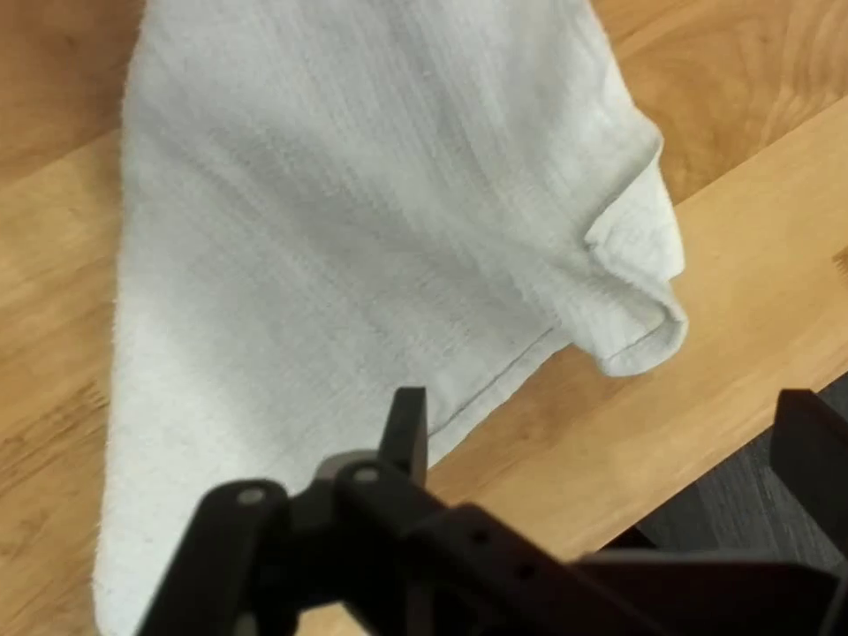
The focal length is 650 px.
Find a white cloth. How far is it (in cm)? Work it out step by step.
Pixel: (401, 228)
Edges: (117, 318), (685, 318)
Size in pixels = 685 - 117 = 568 px
True size ~ 24.5 cm
Distance = focal length * true size / size in pixels = 650 * 24.5 / 568 = 28.0 cm
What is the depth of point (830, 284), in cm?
37.0
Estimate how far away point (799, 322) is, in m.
0.370
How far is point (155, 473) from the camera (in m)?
0.269
